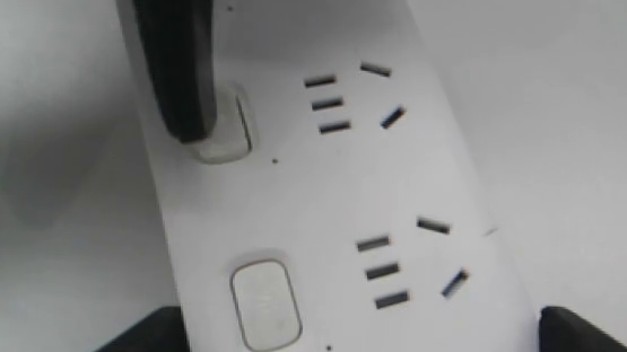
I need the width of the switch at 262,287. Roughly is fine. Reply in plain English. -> Close to 1 cm.
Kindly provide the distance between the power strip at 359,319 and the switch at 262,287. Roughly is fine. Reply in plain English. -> Straight line: 2 cm.
